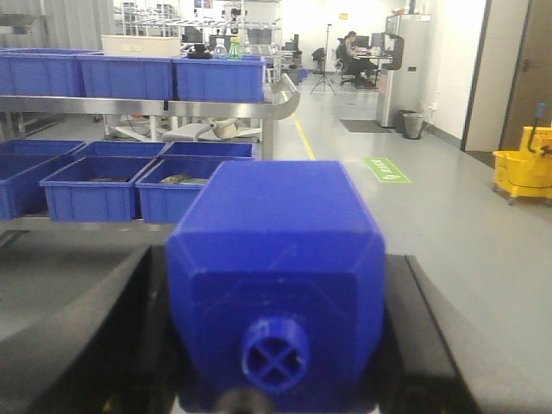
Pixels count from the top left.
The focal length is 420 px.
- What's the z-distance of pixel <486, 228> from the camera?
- It's 257 cm away.
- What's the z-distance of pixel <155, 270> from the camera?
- It's 10 cm away.
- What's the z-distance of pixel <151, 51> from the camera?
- It's 172 cm away.
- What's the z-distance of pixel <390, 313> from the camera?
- It's 8 cm away.
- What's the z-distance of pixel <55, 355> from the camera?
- It's 6 cm away.
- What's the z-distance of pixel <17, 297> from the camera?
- It's 182 cm away.
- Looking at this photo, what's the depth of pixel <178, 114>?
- About 160 cm.
